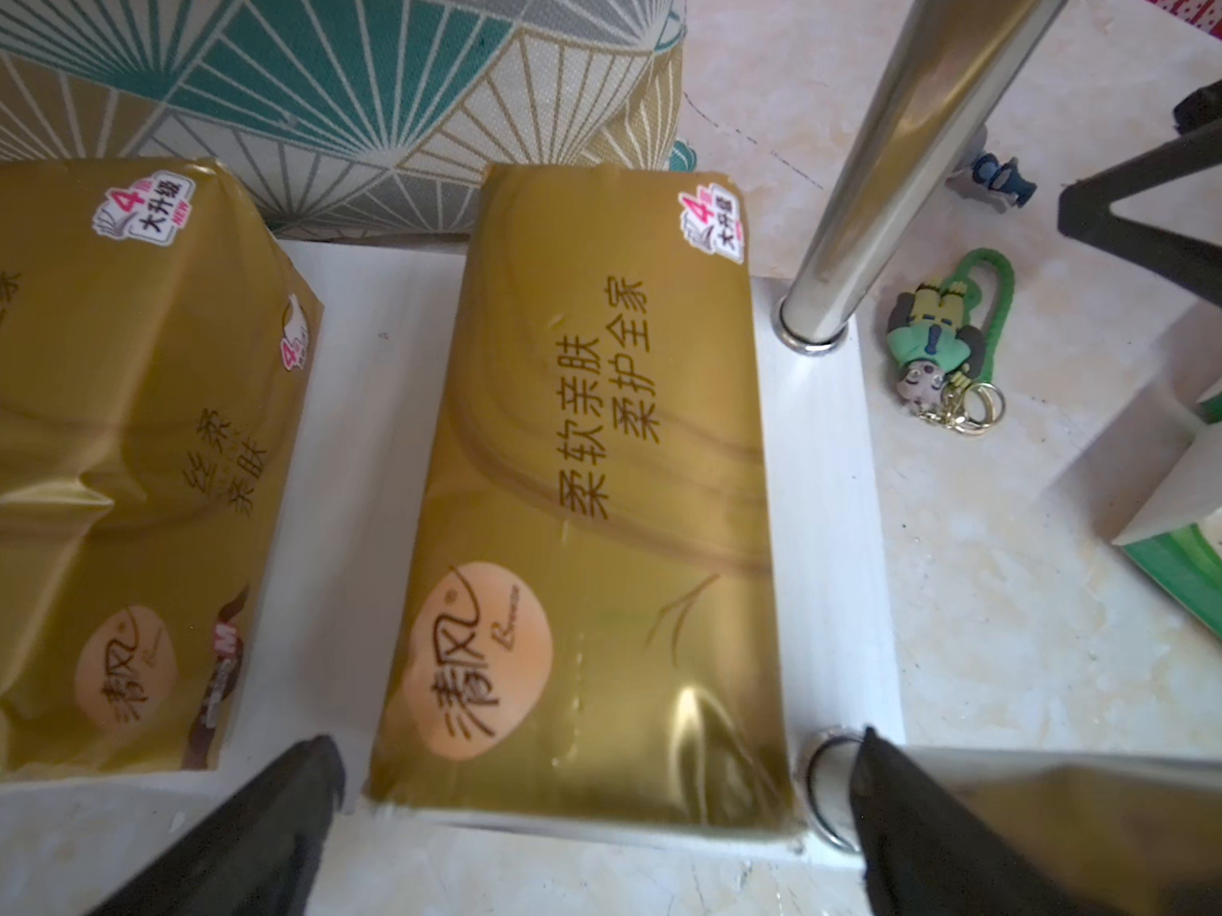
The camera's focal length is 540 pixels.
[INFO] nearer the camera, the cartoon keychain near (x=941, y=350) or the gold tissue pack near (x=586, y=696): gold tissue pack
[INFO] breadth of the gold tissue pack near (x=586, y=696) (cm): 7.5
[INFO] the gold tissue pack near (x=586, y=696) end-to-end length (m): 0.142
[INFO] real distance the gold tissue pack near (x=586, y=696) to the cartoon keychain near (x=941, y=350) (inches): 10.7
